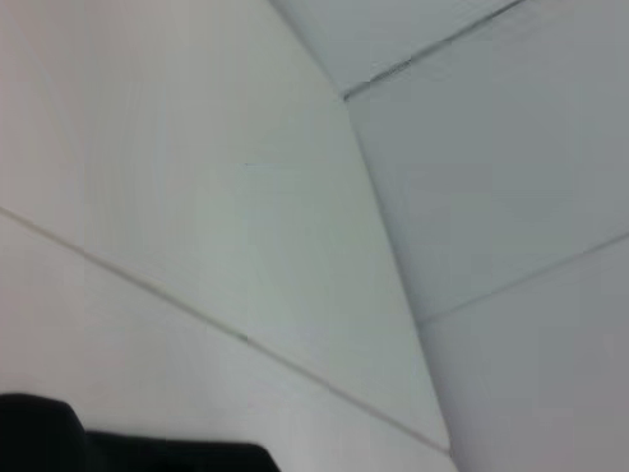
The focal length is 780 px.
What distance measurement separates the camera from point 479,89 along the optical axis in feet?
3.502

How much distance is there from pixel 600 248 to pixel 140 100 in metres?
0.594

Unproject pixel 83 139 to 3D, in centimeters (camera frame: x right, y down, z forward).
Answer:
(-13.9, -5.8, 46.9)

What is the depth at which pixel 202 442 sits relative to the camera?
0.442 metres

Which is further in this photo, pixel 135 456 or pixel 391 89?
pixel 391 89

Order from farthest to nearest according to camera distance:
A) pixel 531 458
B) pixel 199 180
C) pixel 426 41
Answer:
pixel 426 41 > pixel 531 458 > pixel 199 180

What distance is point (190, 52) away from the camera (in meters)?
0.683

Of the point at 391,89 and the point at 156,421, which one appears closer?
the point at 156,421

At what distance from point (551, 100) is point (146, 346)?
74.2 centimetres

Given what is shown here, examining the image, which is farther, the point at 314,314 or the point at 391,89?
the point at 391,89

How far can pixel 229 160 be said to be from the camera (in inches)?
25.95

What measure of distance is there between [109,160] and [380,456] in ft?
1.207

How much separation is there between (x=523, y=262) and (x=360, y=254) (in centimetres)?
21.3

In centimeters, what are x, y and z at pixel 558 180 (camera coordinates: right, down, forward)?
(30.4, -6.9, 97.1)

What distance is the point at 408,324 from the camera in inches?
37.80

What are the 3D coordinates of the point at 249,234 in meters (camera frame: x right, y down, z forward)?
(-0.053, -0.002, 0.633)

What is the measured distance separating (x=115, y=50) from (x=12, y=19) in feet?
0.351

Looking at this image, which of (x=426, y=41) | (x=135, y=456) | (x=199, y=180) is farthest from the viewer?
(x=426, y=41)

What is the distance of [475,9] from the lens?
1079 mm

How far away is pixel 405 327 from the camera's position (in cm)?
94.2

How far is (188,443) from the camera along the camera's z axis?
42.9cm

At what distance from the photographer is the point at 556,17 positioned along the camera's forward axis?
1.047 metres

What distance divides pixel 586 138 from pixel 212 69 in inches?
19.88
